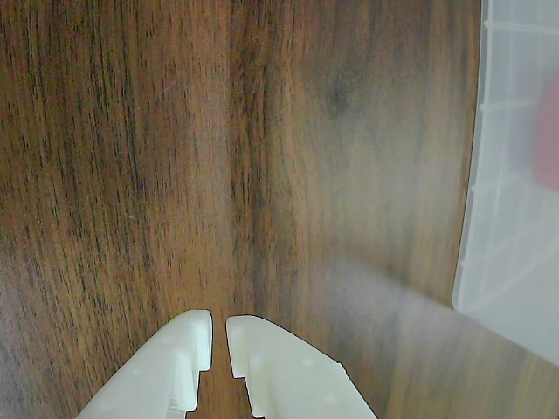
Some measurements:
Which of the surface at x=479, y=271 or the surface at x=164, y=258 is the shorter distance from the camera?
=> The surface at x=164, y=258
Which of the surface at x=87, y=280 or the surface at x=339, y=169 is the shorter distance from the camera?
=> The surface at x=87, y=280
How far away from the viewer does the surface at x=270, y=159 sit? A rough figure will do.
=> 17 cm
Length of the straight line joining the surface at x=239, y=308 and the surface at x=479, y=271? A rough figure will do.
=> 20 cm
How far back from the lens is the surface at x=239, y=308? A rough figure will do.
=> 19 cm
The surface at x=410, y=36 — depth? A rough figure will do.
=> 19 cm
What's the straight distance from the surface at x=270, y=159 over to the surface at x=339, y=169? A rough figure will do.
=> 4 cm
